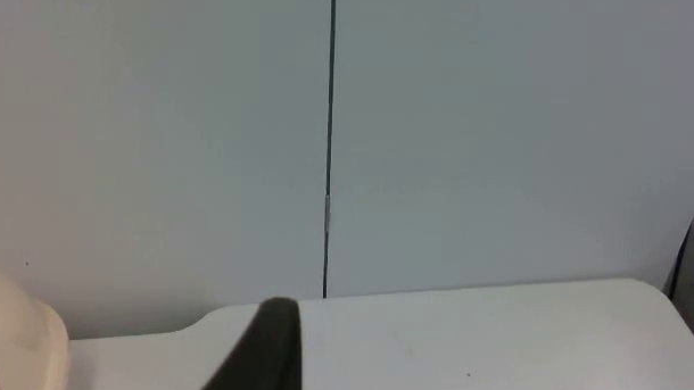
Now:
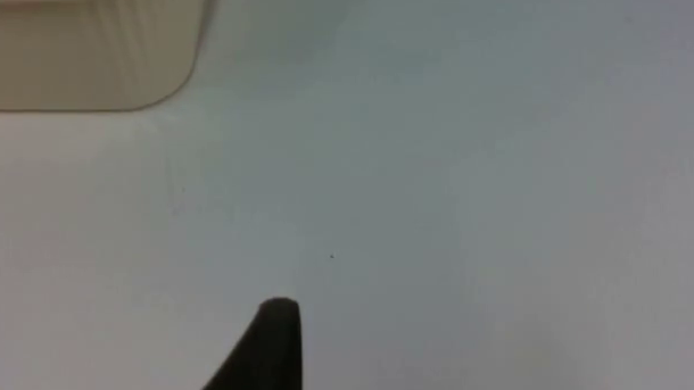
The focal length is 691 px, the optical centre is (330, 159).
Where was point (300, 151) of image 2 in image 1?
out of view
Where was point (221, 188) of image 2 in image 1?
out of view
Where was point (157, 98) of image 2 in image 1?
out of view
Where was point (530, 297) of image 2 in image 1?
out of view
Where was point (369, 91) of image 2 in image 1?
out of view
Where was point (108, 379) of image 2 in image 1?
out of view
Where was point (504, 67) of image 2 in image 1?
out of view
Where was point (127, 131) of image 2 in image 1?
out of view
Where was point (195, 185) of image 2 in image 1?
out of view
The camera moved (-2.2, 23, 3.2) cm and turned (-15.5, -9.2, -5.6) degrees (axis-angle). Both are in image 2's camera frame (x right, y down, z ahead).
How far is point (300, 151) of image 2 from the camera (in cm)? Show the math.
Match in image 1: out of view, so can't triangulate
Estimated depth ≈ 48.5 cm
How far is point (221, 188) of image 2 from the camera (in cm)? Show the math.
Match in image 1: out of view, so can't triangulate
Estimated depth ≈ 46.5 cm
